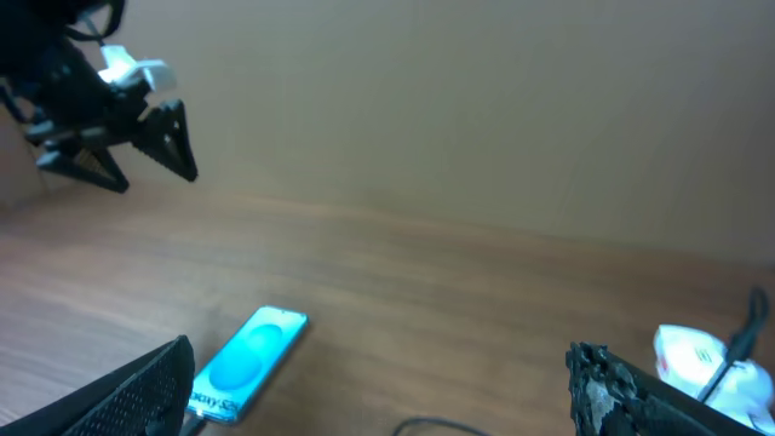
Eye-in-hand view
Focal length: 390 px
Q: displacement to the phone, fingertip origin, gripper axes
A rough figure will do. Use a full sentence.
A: In the tool frame, the phone is offset from the fingertips by 15cm left, 23cm down and 21cm forward.
